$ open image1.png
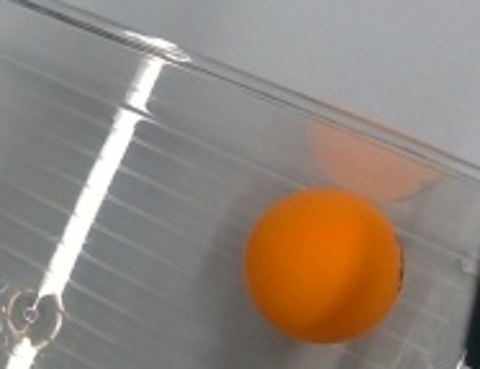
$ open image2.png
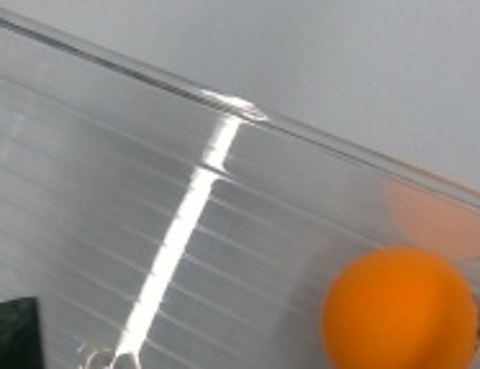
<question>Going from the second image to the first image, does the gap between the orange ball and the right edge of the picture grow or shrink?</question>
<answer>grow</answer>
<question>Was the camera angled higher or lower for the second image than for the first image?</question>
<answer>higher</answer>
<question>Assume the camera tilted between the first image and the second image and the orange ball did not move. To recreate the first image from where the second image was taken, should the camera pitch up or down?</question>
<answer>down</answer>
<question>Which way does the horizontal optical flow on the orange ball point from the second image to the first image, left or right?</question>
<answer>left</answer>
